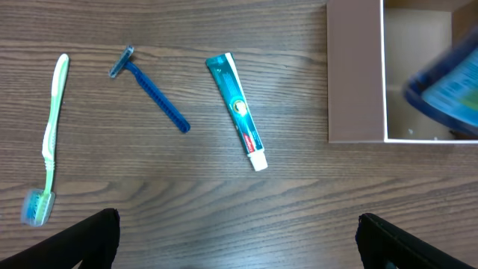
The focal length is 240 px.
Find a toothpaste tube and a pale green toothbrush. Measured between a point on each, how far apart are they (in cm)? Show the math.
Toothpaste tube: pixel (221, 66), depth ≈ 28.8 cm
Pale green toothbrush: pixel (39, 201), depth ≈ 25.9 cm
Offset across the image ≈ 24.8 cm
Depth offset = 28.8 - 25.9 = 2.9 cm
Total distance = √(offset across the image² + depth offset²) = √(24.8² + 2.9²) = 25.0 cm
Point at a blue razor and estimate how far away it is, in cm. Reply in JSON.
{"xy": [123, 63], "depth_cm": 27.5}
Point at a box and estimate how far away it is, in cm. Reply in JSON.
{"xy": [390, 36], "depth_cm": 32.4}
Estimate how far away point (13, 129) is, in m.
0.267
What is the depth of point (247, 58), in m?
0.301
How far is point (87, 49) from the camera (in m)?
0.280
